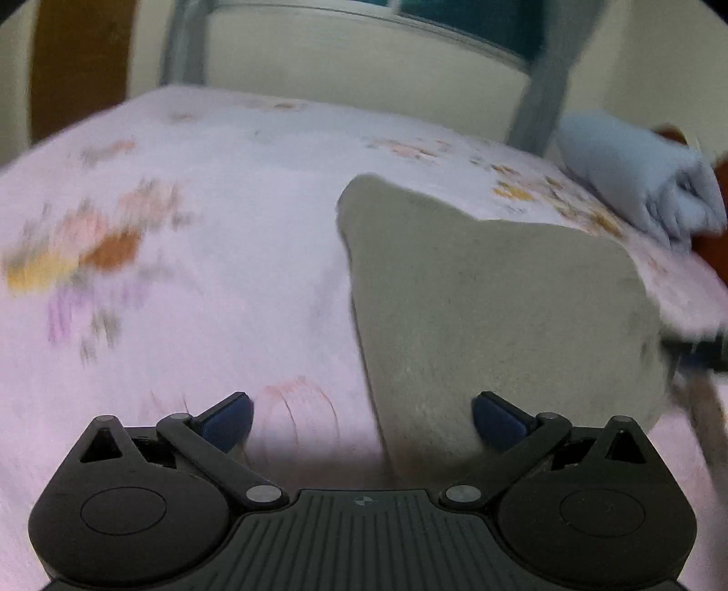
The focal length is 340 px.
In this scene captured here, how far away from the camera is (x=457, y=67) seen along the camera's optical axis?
4.116 ft

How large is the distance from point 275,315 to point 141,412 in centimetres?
9.8

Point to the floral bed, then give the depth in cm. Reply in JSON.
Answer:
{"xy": [191, 291], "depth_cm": 20.2}

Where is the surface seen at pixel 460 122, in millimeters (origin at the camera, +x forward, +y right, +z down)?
(1429, 466, -951)

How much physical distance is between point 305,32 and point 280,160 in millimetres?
1262

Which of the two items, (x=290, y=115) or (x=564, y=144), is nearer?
(x=290, y=115)

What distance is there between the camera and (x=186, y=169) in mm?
347

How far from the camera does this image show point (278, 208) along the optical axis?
30.4 centimetres

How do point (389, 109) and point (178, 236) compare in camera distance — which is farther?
point (389, 109)

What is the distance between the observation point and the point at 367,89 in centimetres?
129.7

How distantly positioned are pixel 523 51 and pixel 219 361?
6.427ft

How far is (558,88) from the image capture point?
3.987 ft

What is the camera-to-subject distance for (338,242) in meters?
0.277

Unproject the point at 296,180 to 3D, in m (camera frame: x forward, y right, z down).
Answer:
(0.360, -0.077, -0.155)

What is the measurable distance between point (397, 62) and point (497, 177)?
1096mm

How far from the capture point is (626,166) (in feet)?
2.265

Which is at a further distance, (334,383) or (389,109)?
(389,109)

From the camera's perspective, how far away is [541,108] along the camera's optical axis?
4.229ft
